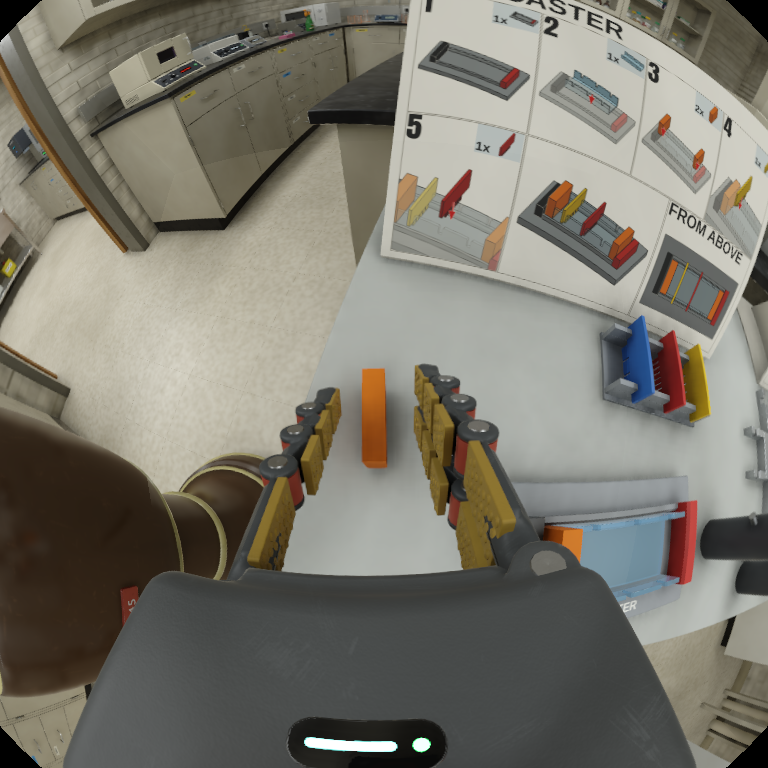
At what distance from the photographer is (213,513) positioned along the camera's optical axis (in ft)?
1.910

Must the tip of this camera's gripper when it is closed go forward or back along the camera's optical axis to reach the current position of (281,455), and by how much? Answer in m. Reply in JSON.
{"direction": "back", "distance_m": 0.056}

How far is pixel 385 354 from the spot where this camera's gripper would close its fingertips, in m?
0.086

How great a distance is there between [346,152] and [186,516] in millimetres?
722

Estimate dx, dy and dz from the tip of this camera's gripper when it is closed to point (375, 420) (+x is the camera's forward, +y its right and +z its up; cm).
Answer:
(1.4, -0.1, -0.5)

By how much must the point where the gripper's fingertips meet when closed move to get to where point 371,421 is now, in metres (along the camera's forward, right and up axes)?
(0.014, -0.004, -0.005)

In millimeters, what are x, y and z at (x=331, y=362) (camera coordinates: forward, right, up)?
(243, -42, 17)

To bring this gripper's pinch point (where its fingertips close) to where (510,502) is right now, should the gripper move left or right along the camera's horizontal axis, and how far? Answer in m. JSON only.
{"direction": "right", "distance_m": 0.034}

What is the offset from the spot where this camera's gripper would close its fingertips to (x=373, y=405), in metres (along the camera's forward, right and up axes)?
(0.017, -0.003, 0.004)

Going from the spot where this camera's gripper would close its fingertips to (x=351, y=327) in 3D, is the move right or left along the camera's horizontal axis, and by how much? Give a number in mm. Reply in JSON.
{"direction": "left", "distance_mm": 23}

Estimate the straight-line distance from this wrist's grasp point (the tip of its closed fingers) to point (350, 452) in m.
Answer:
0.062

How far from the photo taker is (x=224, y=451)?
1.071 metres

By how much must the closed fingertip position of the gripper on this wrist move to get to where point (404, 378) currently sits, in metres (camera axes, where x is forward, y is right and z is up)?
(0.068, 0.019, 0.021)

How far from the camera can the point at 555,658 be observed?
0.027 m

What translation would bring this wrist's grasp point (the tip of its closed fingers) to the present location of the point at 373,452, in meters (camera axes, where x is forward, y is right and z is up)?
(0.007, -0.002, -0.023)

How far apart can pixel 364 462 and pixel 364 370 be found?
0.186 feet

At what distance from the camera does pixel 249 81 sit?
1.026 m

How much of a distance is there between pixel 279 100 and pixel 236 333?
5.365ft

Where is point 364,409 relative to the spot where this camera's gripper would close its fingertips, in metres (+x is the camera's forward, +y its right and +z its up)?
(0.017, -0.008, 0.002)

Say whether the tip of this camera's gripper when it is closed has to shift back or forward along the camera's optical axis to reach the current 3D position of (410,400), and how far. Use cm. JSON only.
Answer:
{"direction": "forward", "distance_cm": 6.2}
